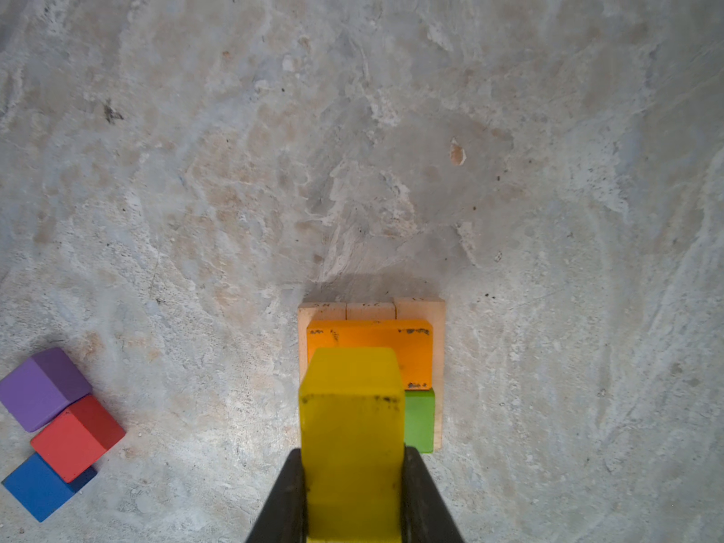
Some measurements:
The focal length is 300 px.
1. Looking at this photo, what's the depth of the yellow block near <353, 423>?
Close to 0.079m.
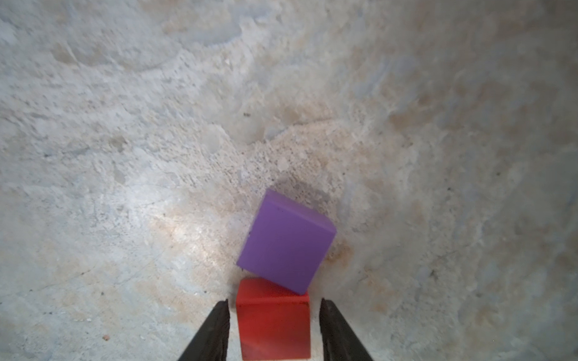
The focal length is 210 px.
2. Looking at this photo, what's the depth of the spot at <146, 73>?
Close to 0.080m.
